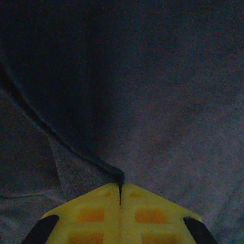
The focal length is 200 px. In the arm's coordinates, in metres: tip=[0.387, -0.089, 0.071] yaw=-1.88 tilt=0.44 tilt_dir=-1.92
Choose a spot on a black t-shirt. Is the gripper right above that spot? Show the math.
Black t-shirt: pixel (158, 101)
Going straight down, the gripper lands at: (106, 170)
Offset right in the picture ≈ 0.055 m
Offset up in the picture ≈ 0.018 m
Picture right, in the arm's axes = (cos(yaw), sin(yaw)) = (cos(-1.88), sin(-1.88)) = (-0.304, -0.953)
Picture up, in the arm's axes = (-sin(yaw), cos(yaw)) = (0.953, -0.304)
Move = offset right × picture right + offset up × picture up = 0.055 × (-0.304, -0.953) + 0.018 × (0.953, -0.304) = (0.000, -0.058) m
Target = tip + move = (0.387, -0.089) + (0.000, -0.058) = (0.387, -0.147) m
Length of the move = √(0.000² + (-0.058)²) = 0.058 m
Lined up (within 0.02 m)? 0.058 ≥ 0.02, so no
